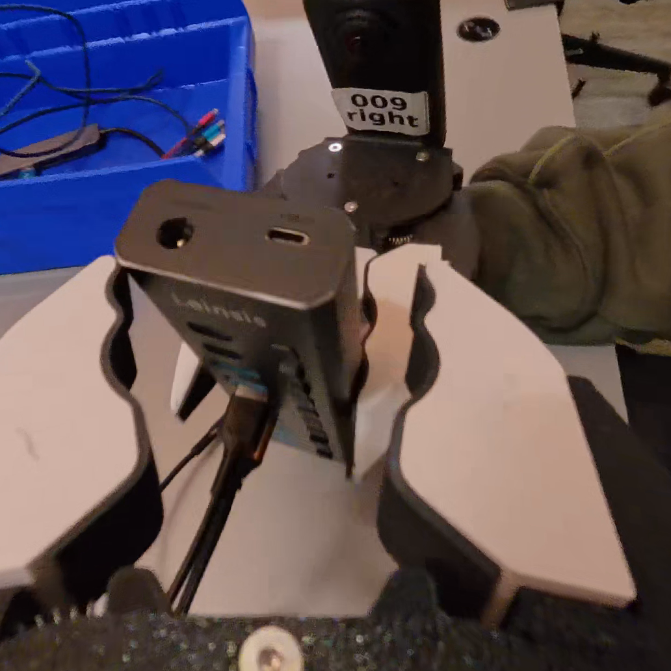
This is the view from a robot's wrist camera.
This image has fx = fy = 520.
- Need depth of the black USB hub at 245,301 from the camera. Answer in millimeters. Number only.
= 104
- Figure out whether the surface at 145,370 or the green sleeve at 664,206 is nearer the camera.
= green sleeve at 664,206
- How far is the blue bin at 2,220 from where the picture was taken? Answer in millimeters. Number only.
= 301
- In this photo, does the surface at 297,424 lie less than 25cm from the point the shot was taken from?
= yep
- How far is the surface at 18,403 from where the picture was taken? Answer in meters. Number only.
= 0.077
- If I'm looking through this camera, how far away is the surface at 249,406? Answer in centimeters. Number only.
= 17.0
